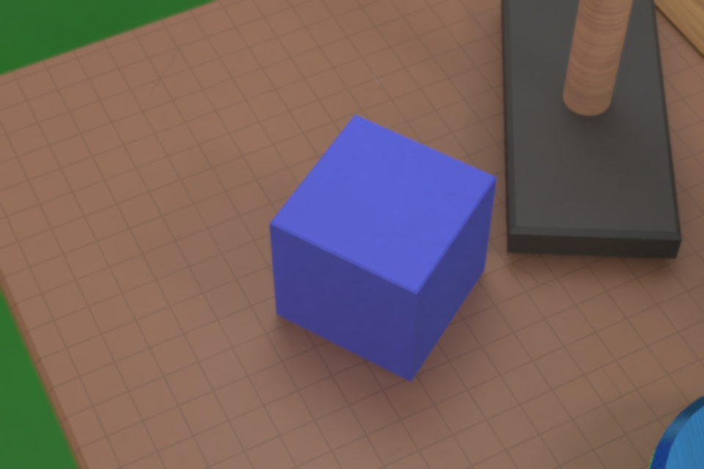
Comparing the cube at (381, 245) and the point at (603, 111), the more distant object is the point at (603, 111).
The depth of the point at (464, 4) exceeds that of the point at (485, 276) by 8.0 cm.
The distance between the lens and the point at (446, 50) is 55.9 cm.
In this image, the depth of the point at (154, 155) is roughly 52.8 cm.
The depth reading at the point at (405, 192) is 45.1 cm.
